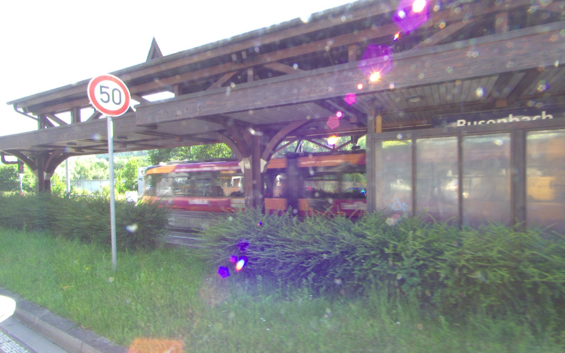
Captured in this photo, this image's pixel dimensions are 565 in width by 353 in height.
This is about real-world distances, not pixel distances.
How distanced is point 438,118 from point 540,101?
173 cm

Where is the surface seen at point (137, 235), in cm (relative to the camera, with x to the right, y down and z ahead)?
(-282, 111, 596)

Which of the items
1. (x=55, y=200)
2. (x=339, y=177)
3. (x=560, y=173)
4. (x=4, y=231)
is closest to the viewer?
(x=560, y=173)

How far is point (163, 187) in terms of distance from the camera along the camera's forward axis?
20.9 metres

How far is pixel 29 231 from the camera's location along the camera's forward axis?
7.98 meters

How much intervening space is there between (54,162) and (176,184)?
28.1ft

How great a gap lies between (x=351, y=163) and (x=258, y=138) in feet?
26.0

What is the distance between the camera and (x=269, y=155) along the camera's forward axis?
7234mm

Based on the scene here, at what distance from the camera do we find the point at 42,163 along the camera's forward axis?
12.1 metres

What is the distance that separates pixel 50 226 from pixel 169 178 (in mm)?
12788

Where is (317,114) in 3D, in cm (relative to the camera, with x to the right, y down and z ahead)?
(69, -116, 596)

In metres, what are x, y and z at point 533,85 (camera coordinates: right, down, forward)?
(3.77, -1.31, 4.57)

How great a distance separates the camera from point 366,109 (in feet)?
18.4

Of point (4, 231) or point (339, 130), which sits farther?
point (4, 231)

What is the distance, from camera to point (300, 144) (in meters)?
21.4

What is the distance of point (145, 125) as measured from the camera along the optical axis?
6400 mm

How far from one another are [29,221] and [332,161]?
11.4m

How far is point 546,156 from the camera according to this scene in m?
3.69

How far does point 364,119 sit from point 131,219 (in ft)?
16.8

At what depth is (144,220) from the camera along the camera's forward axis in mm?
5994

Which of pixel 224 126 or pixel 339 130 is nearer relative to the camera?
pixel 224 126

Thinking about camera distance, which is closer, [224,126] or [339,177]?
[224,126]

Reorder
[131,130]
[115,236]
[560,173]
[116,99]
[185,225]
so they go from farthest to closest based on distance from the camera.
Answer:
[185,225] > [131,130] > [115,236] > [116,99] > [560,173]
